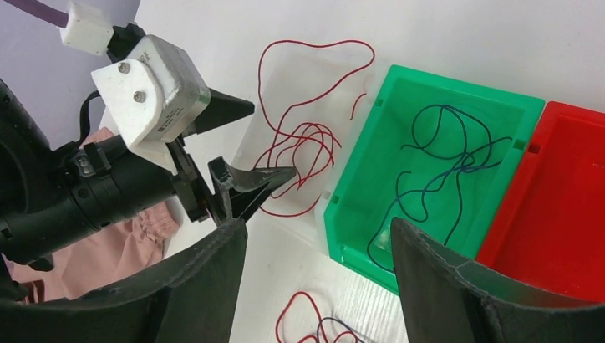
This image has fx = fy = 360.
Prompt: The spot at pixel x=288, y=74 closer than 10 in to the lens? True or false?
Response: false

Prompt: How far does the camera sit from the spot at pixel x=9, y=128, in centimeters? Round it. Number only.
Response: 19

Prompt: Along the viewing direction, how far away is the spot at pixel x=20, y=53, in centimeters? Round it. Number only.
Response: 59

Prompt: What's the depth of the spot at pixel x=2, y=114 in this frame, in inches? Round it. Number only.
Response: 7

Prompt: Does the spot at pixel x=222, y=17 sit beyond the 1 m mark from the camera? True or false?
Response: false

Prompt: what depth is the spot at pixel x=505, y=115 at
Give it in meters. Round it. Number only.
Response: 0.27

